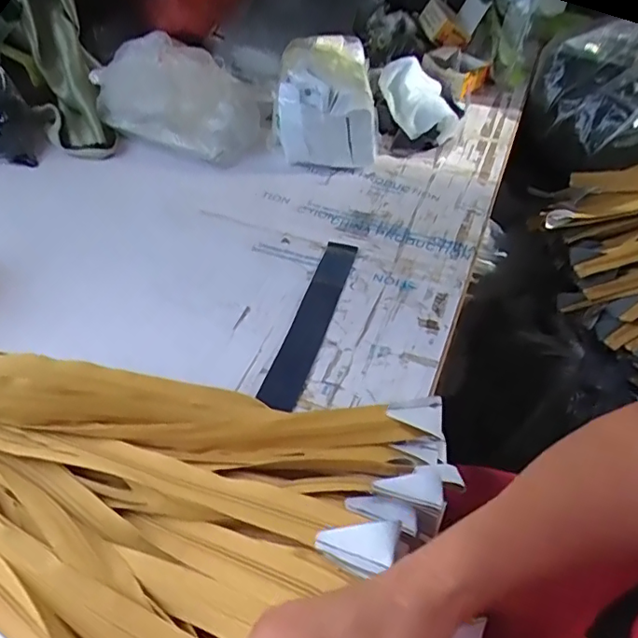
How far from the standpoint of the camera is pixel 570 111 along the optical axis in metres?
0.88

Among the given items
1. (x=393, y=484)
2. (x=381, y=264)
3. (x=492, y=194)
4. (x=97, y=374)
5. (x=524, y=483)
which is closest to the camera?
(x=524, y=483)

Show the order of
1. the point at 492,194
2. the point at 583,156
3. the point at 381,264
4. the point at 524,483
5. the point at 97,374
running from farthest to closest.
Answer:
1. the point at 583,156
2. the point at 492,194
3. the point at 381,264
4. the point at 97,374
5. the point at 524,483

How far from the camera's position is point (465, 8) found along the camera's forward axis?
99.2 centimetres

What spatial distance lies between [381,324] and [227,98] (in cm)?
39.3

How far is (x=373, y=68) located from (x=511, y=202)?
1.069ft

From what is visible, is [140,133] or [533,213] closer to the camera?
[140,133]

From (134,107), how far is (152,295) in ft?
0.98

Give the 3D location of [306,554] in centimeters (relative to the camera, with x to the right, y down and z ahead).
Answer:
(-0.8, 15.4, 36.1)

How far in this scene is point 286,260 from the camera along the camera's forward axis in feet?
2.14

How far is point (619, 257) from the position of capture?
787mm

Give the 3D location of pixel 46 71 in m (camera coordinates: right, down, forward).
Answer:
(-0.411, -0.374, 0.831)

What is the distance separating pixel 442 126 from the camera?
0.80 metres

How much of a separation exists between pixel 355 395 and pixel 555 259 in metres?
0.50

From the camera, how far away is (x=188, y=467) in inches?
16.55

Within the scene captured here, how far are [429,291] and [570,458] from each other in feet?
1.01

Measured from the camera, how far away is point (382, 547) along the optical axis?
1.132 ft

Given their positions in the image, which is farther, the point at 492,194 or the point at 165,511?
the point at 492,194

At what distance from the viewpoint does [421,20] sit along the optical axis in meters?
1.00

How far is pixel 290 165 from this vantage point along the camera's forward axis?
0.76m

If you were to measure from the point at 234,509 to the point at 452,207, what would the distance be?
19.56 inches

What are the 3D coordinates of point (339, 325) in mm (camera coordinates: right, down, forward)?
(21, 6, 585)

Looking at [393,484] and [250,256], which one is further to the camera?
[250,256]
